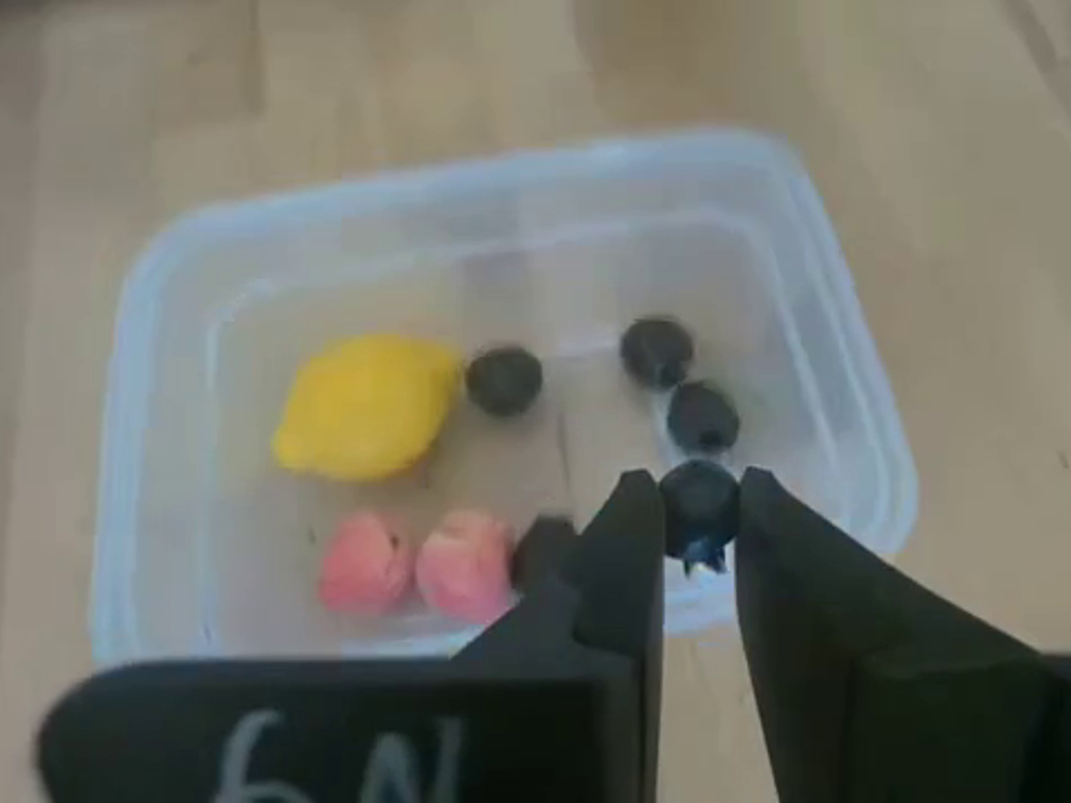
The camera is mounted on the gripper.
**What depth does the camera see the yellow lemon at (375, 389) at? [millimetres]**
About 229 millimetres.

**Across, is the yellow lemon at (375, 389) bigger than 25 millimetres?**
Yes.

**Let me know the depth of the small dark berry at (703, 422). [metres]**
About 0.246 metres.

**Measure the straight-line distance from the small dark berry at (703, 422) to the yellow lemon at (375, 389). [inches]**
About 4.3 inches.

